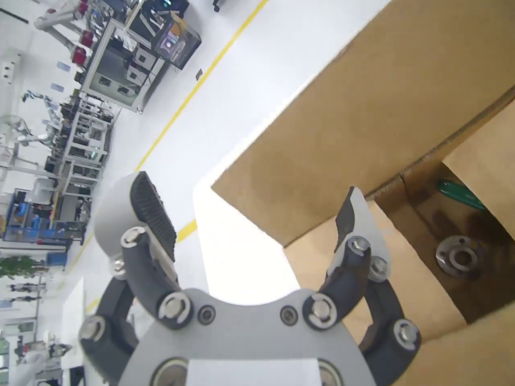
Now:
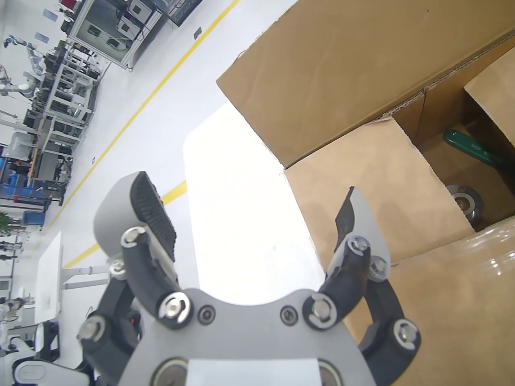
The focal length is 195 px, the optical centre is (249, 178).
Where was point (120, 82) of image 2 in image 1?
[132, 124]
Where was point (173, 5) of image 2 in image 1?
[174, 52]
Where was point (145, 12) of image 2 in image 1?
[150, 60]
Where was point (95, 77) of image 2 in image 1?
[109, 120]
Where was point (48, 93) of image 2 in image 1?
[66, 139]
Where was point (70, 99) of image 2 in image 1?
[87, 143]
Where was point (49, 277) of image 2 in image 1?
[73, 323]
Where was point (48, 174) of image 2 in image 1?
[69, 215]
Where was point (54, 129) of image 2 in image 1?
[74, 172]
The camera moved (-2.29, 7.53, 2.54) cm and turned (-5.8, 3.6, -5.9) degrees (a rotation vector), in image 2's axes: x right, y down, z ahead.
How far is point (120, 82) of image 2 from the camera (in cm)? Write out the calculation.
Match in image 1: (132, 124)
Lens distortion: small
Without the rotation = (132, 124) rotated by (5.8, -3.6, 5.9) degrees = (118, 86)
Parallax in y = 86 - 82 = 4 px, too small to triangulate
Depth ≈ 318.9 cm
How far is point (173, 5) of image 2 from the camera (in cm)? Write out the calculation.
Match in image 1: (174, 52)
Lens distortion: too large to triangulate
Depth ≈ 215.3 cm
